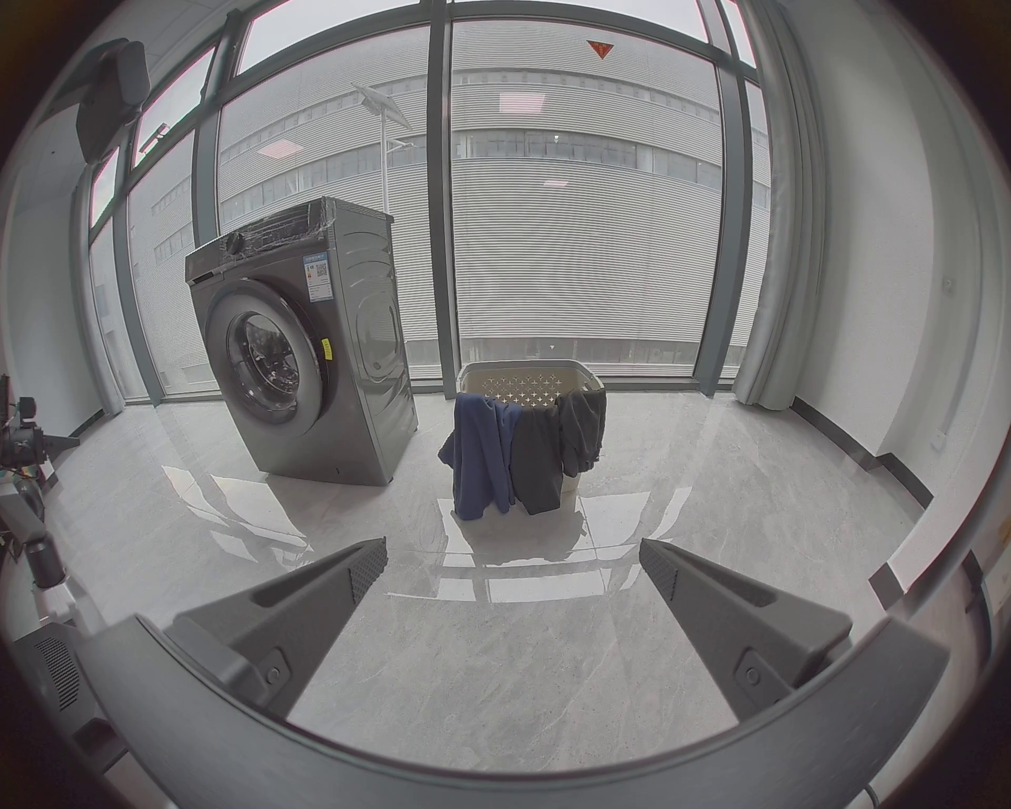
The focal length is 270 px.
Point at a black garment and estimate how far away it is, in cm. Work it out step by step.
Location: (535, 464)
Endpoints: (510, 461), (561, 458)
Apparent span = sqrt((561 - 510)**2 + (461 - 458)**2) = 51 px
True span ~ 12.8 cm
Depth = focal length * true span / apparent span = 270 * 12.8 / 51 = 67.8 cm
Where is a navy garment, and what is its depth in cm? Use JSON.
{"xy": [479, 445], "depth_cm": 65.5}
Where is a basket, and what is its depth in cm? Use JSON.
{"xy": [531, 383], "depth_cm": 90.1}
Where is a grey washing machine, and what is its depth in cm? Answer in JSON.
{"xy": [296, 307], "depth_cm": 53.4}
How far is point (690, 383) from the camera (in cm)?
148.2
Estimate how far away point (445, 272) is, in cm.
110.6
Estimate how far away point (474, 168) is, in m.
1.02
